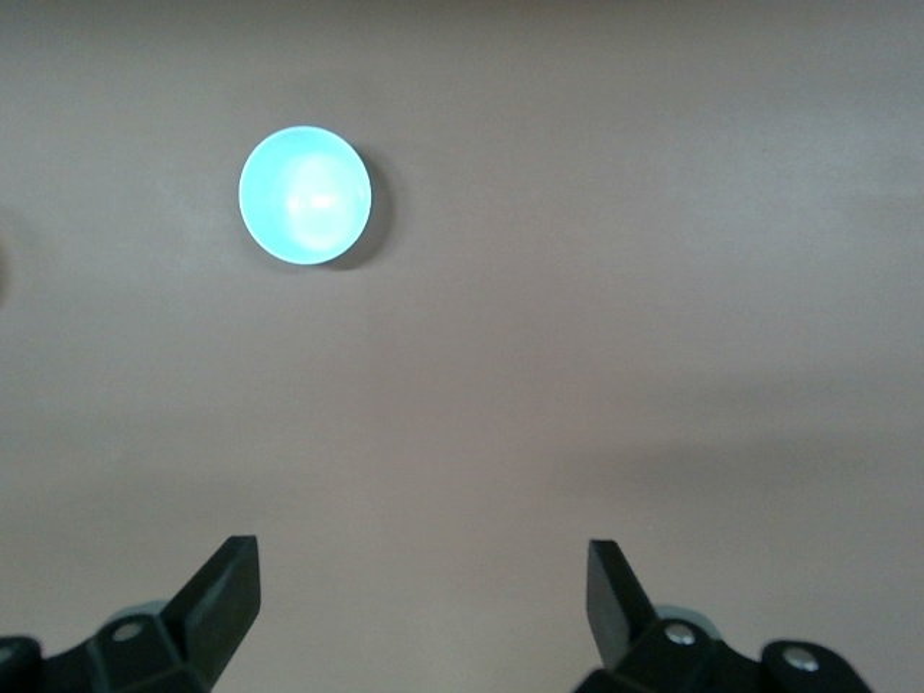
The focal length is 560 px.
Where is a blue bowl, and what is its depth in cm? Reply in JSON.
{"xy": [306, 188], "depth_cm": 53.4}
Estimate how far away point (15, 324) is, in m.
0.56
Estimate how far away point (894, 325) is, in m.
0.54
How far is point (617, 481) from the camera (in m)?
0.56
